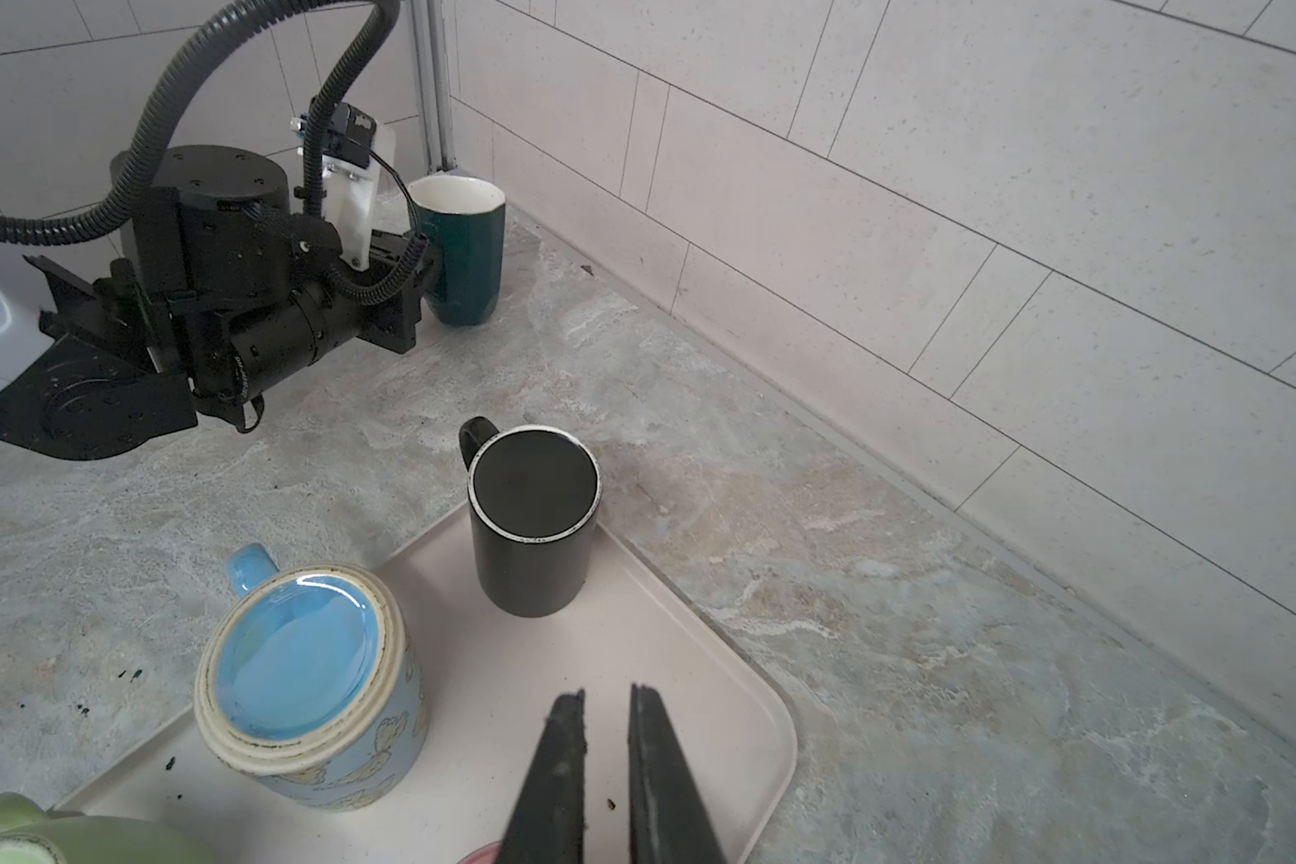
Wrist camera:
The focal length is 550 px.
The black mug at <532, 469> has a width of 73 mm.
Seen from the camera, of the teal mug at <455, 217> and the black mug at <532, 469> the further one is the teal mug.
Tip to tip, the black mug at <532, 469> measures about 117 mm.
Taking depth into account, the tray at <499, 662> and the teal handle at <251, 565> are 157 mm apart.
